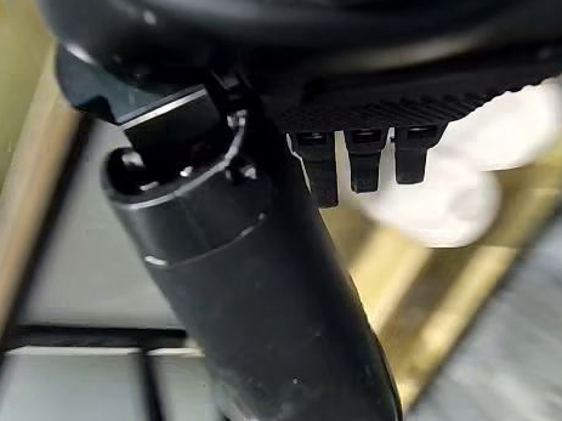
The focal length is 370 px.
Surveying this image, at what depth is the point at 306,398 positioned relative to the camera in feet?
0.264

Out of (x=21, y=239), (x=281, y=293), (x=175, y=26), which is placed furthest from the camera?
(x=21, y=239)

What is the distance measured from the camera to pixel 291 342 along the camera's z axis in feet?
0.240

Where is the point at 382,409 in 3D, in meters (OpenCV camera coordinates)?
(0.026, 0.050, 0.089)

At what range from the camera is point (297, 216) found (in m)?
0.068

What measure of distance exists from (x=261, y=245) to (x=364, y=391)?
47mm

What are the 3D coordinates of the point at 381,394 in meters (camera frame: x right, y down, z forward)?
(0.025, 0.046, 0.088)

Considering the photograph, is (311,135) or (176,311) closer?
(176,311)

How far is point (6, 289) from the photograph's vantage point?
29.1 cm

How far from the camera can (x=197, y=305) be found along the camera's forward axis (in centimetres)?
6.8

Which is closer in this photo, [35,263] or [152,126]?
[152,126]

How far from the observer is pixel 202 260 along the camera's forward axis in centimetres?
6.3

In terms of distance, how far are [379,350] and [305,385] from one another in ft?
0.080

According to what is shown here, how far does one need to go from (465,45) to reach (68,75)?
0.055 metres

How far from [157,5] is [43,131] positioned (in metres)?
0.245

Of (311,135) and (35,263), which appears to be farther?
(35,263)

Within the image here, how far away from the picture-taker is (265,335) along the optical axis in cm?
7.2

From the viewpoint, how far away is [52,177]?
269mm

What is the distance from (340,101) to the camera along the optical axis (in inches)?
2.44

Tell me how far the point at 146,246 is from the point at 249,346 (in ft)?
0.093

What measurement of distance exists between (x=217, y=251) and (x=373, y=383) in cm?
5.3

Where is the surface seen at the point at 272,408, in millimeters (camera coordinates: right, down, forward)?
(-2, 44, 81)

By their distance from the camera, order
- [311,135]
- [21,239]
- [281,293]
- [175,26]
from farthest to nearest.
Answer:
[21,239] > [311,135] > [281,293] > [175,26]
